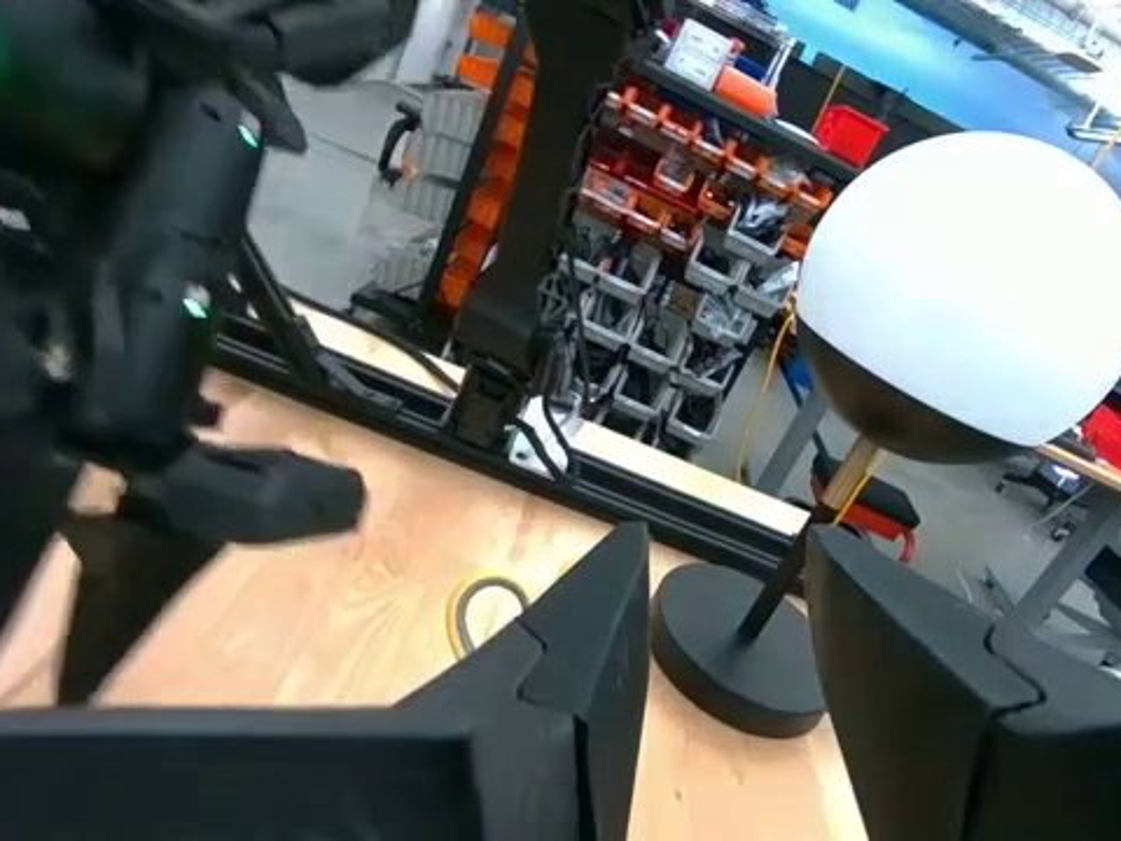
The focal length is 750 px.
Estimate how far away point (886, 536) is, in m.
2.50
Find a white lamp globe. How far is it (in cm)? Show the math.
Pixel: (970, 300)
Opposite edges: (972, 134), (972, 461)
Size in the image = 461 - 134 = 327 px
Physical size ≈ 18.4 cm
Distance from the camera = focal length × physical size / size in the image = 750 × 18.4 / 327 = 42.2 cm
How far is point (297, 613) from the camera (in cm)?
42.8
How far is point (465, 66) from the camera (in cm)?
265.1
